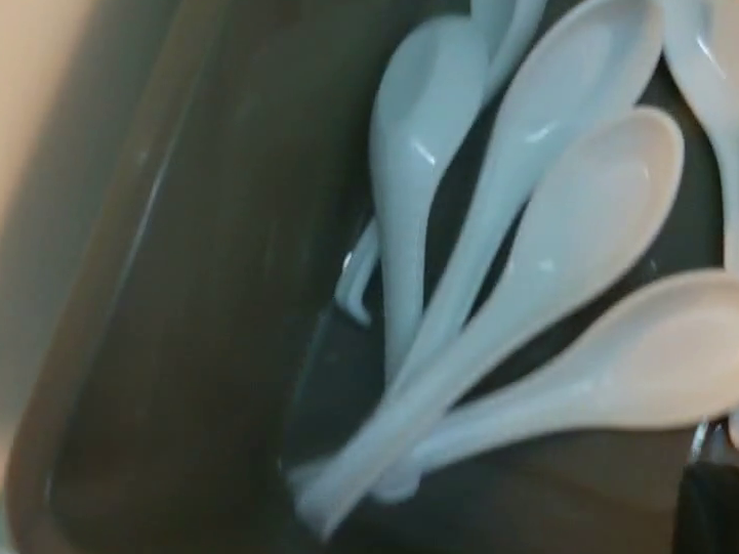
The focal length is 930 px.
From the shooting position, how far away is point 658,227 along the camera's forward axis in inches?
9.74

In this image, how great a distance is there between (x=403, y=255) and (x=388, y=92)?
49 millimetres

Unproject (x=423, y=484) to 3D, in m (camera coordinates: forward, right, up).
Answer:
(0.282, 0.017, -0.064)

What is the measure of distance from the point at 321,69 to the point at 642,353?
12.2 centimetres

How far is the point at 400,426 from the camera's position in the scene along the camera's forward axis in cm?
26.6

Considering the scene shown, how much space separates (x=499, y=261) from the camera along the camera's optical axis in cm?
27.0

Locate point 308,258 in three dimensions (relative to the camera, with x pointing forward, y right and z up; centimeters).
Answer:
(29.0, -1.9, 0.6)

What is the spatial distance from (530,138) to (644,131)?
0.032 m

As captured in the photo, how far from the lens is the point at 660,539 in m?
0.259

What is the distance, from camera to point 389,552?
0.912 feet

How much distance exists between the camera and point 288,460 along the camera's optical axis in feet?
0.978

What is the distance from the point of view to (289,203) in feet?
0.902

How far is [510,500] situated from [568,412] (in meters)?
0.036

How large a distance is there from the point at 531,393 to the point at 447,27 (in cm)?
11.2

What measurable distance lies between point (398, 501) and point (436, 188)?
0.096m

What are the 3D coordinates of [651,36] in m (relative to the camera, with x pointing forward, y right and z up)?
(0.259, 0.080, 0.068)

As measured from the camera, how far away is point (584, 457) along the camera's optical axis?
0.269 meters

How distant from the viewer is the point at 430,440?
0.270m
